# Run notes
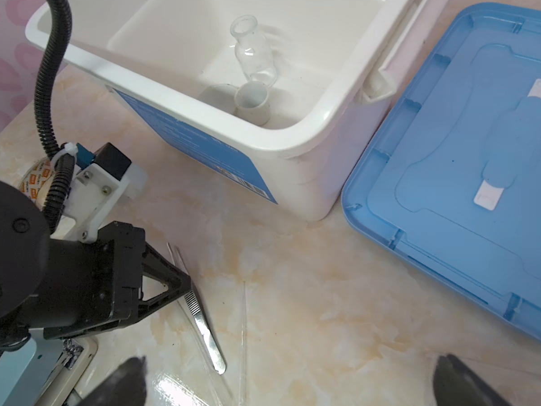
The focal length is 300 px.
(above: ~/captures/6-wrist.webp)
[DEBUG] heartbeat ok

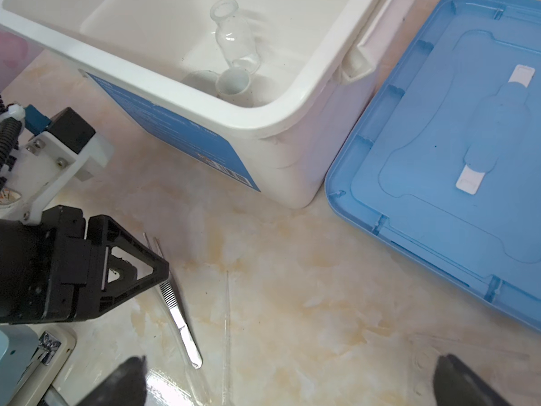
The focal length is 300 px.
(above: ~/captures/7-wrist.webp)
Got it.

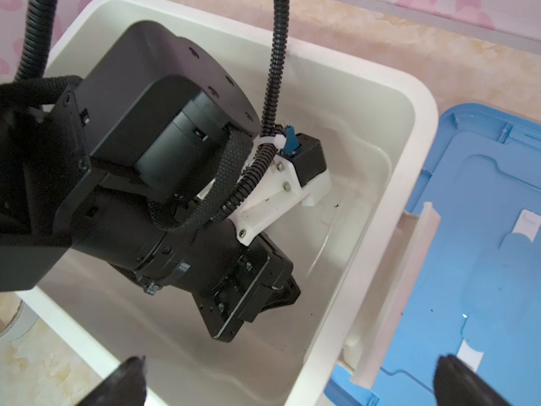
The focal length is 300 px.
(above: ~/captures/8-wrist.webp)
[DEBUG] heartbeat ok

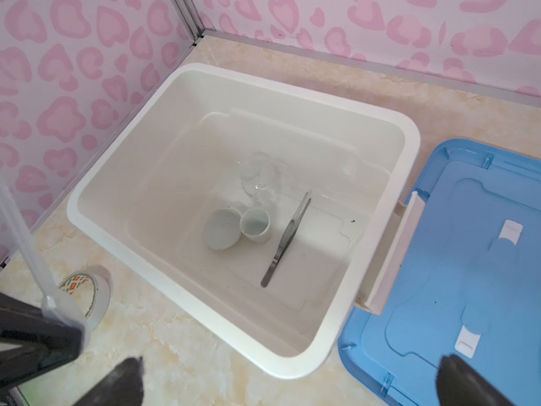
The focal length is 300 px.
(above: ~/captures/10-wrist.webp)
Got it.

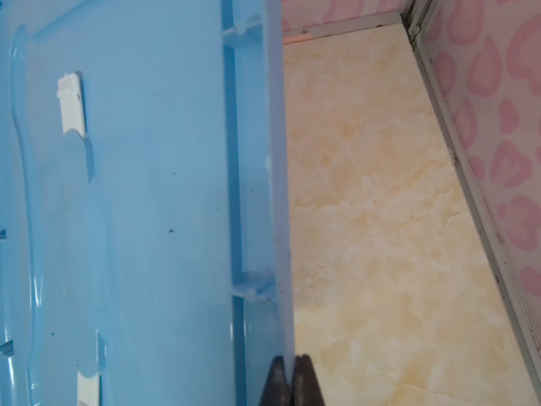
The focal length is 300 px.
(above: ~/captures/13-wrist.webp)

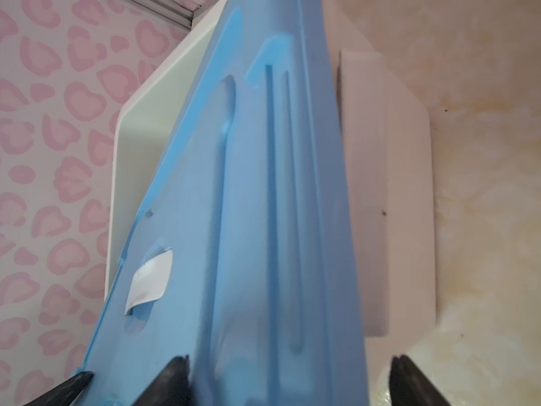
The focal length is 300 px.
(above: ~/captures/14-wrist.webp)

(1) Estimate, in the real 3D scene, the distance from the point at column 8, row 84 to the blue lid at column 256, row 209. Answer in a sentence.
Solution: The straight-line distance between the point at column 8, row 84 and the blue lid at column 256, row 209 is 0.686 metres.
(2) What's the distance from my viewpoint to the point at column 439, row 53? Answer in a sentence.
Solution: The picture puts the point at column 439, row 53 at a depth of 0.246 metres.
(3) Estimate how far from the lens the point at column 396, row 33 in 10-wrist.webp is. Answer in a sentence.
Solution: The point at column 396, row 33 in 10-wrist.webp appears at a camera distance of 0.504 metres.
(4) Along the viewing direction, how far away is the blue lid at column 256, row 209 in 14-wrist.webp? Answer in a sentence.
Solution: The estimated depth of the blue lid at column 256, row 209 in 14-wrist.webp from the camera is 0.100 metres.
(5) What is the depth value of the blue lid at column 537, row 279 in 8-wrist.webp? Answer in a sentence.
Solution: Measured from the camera, the blue lid at column 537, row 279 in 8-wrist.webp is 0.271 metres away.
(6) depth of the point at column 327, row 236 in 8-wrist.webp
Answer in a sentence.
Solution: The point at column 327, row 236 in 8-wrist.webp has a depth from the camera of 0.339 metres.
